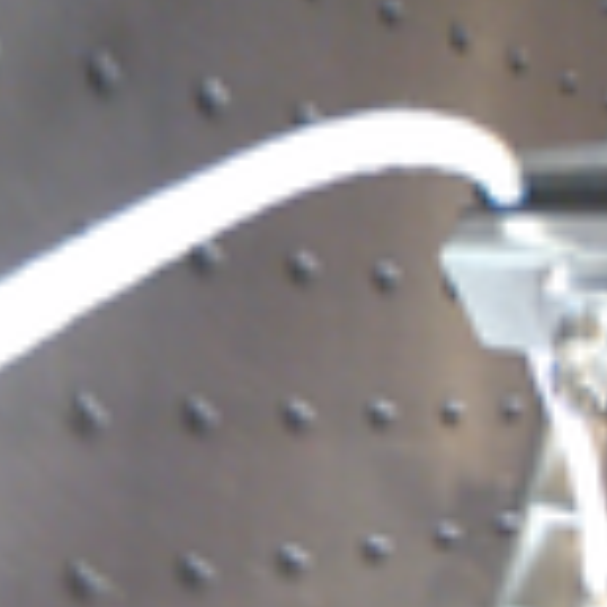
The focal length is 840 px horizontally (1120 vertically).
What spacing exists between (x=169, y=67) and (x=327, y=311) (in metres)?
0.053

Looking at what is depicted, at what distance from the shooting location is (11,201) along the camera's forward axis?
142mm

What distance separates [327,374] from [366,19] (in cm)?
6.2

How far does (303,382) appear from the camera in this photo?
0.180 meters

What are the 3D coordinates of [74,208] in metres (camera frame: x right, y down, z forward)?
(-0.042, -0.013, 0.149)

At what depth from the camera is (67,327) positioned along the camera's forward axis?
14.9 cm

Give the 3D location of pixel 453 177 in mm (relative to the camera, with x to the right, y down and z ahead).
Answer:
(38, -24, 207)

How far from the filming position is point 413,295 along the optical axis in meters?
0.199

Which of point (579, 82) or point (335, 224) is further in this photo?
point (579, 82)

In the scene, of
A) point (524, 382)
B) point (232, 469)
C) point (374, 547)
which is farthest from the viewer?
point (524, 382)

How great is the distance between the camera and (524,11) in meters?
0.225

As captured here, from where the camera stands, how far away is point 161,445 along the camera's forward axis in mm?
160

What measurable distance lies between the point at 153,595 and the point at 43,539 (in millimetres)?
25

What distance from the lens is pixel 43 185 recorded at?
145mm

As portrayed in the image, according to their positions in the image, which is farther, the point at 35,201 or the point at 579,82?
the point at 579,82

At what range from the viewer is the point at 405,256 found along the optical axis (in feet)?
0.648

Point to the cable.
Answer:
[169, 232]

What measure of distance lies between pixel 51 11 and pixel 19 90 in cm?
1.3
